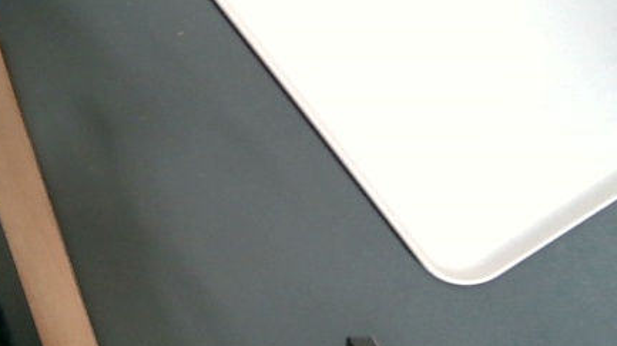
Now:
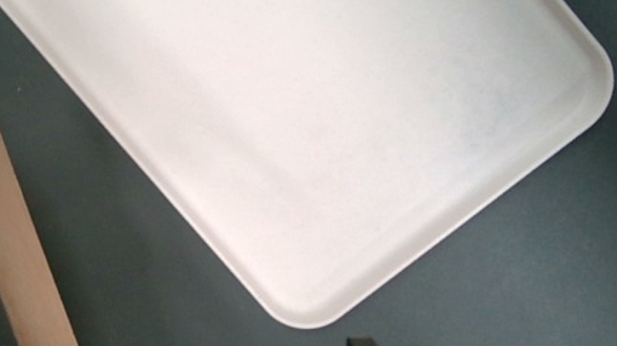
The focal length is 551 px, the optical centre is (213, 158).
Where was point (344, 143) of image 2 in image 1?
[517, 101]
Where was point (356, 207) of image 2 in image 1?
[523, 166]
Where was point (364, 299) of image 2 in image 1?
[521, 258]
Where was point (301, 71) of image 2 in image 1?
[480, 27]
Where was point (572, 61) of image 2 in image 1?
out of view
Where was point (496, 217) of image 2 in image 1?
out of view
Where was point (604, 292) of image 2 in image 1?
out of view
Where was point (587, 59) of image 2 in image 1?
out of view
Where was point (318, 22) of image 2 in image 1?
out of view
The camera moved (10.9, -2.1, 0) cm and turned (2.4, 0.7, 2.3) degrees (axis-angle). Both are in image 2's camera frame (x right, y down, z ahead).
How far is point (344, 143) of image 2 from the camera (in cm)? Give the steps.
Same point in image 1: (517, 101)
Lens distortion: small
With the camera's turn undone = (517, 101) rotated by (-2.4, -0.7, -2.3) degrees = (505, 113)
Disparity in x = 505 - 344 = 161 px
Pixels from centre = 505 - 213 = 292 px
Depth = (focal length * move right - pixels from centre * move ahead) / disparity = (551 * 10.9 - 292 * 0) / 161 = (6005.9 - 0) / 161 = 6005.9 / 161 = 37.3 cm
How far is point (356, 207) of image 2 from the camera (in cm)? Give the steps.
Same point in image 1: (523, 166)
Lens distortion: small
With the camera's turn undone = (523, 166) rotated by (-2.4, -0.7, -2.3) degrees = (515, 177)
Disparity in x = 515 - 356 = 159 px
Pixels from centre = 515 - 213 = 302 px
Depth = (focal length * move right - pixels from centre * move ahead) / disparity = (551 * 10.9 - 302 * 0) / 159 = (6005.9 - 0) / 159 = 6005.9 / 159 = 37.8 cm
